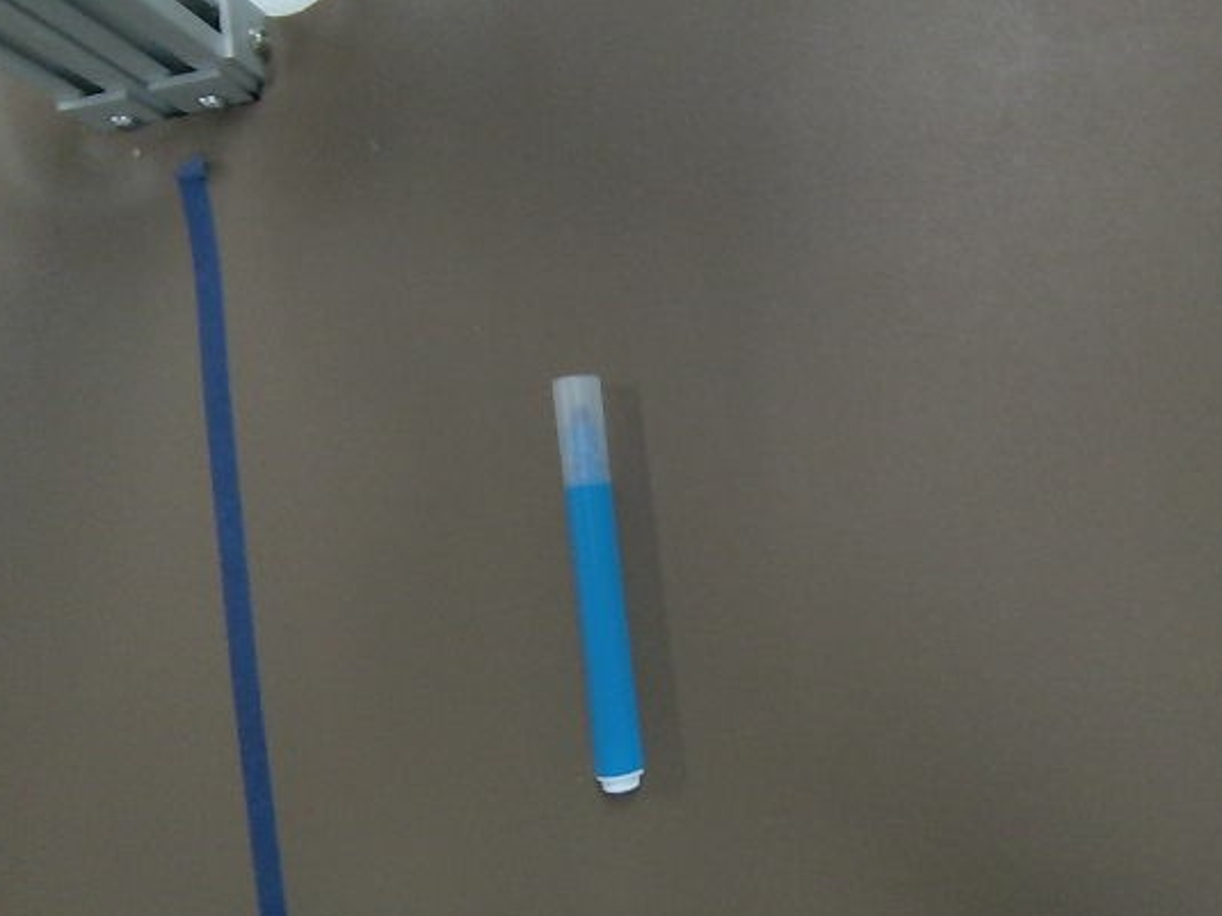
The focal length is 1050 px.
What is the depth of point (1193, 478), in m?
0.317
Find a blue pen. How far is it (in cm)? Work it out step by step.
Location: (579, 394)
Opposite edges: (576, 375), (622, 791)
Apparent size = sqrt((622 - 576)^2 + (791 - 375)^2) = 419 px
Physical size ≈ 13.2 cm
Distance from the camera = focal length * physical size / apparent size = 1050 * 13.2 / 419 = 33.1 cm
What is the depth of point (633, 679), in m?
0.341
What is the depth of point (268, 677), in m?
0.360
